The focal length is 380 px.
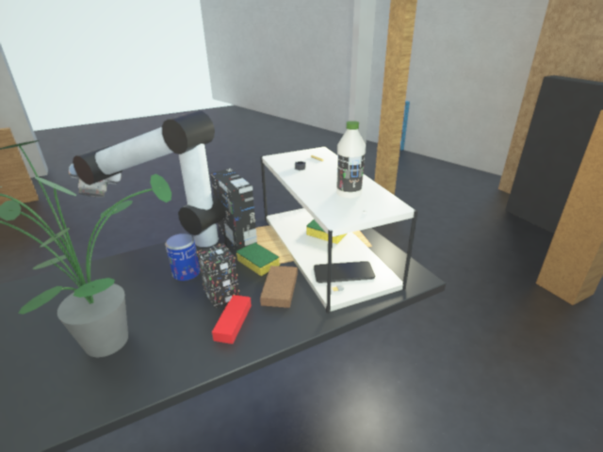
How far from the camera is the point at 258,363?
81.0 cm

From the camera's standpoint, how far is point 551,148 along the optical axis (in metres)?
2.228

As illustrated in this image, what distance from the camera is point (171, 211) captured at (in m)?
2.678

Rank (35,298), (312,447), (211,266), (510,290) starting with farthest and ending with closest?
1. (510,290)
2. (312,447)
3. (211,266)
4. (35,298)

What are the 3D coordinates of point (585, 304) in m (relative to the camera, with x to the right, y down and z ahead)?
(1.340, 0.371, 1.805)

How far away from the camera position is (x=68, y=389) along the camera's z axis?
753 mm

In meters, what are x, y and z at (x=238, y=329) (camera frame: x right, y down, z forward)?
(-0.144, 0.236, 0.877)

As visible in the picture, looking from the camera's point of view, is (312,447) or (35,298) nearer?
(35,298)

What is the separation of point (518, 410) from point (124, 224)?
2358mm

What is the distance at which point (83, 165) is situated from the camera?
107.5 centimetres

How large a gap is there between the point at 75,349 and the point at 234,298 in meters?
0.356

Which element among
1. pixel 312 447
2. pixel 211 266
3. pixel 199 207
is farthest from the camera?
pixel 312 447

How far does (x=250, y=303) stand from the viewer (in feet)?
3.091

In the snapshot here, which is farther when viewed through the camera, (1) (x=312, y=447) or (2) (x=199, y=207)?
(1) (x=312, y=447)

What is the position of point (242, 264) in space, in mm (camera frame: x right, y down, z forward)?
(-170, 110, 1103)

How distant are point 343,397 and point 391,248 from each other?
624 millimetres

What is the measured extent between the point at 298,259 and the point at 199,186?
1.110 feet

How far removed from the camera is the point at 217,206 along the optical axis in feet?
3.593

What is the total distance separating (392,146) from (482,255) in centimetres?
91.6

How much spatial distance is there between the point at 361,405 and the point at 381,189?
83.6 cm

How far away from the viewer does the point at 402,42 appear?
2.255 m

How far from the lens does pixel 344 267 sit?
1.040 m
